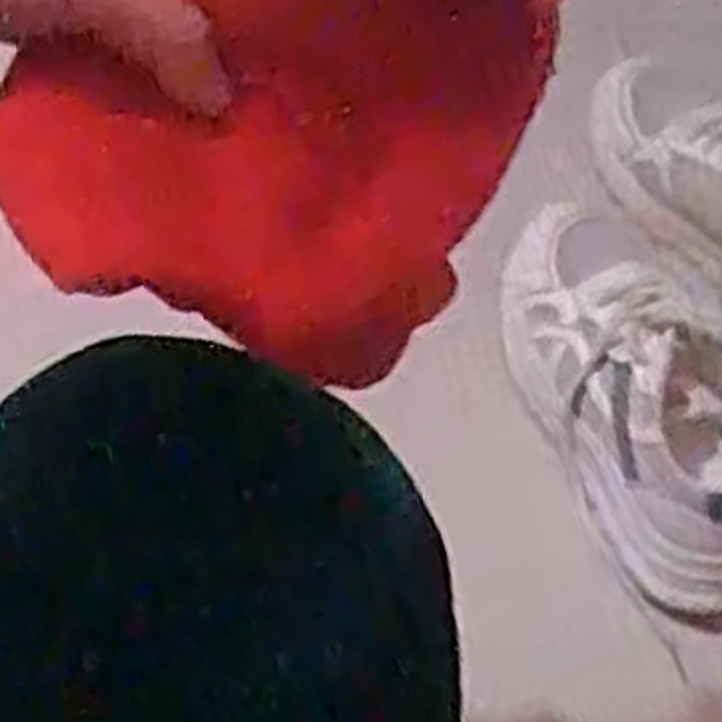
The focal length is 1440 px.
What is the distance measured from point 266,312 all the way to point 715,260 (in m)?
0.523

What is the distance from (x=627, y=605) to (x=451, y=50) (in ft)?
1.584

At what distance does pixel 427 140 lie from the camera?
413 millimetres

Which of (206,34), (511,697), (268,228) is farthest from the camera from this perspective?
(511,697)

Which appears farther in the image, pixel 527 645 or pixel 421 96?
pixel 527 645

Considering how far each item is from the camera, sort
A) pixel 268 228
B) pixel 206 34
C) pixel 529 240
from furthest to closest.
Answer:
pixel 529 240 → pixel 268 228 → pixel 206 34

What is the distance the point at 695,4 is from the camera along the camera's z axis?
41.89 inches

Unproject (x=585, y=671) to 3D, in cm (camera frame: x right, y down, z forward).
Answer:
(11.6, 16.1, 78.0)

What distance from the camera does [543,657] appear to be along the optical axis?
0.766 meters

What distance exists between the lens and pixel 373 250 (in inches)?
17.05

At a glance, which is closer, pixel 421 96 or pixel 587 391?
pixel 421 96

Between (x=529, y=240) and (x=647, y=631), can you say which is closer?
(x=647, y=631)

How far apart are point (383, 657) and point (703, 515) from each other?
17.75 inches

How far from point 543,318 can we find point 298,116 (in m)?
0.458

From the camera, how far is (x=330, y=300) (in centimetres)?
44.3

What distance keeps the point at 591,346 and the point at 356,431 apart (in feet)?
1.586

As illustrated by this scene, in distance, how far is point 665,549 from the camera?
0.794 metres

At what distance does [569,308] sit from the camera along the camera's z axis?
0.837m

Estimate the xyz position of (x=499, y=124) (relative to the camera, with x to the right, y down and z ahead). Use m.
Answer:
(0.039, -0.067, 0.412)

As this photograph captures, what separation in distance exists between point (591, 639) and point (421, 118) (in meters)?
0.450

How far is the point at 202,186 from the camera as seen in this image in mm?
415

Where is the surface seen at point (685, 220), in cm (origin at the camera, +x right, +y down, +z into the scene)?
(20.0, -8.8, 92.0)

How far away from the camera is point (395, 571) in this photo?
35.7 centimetres
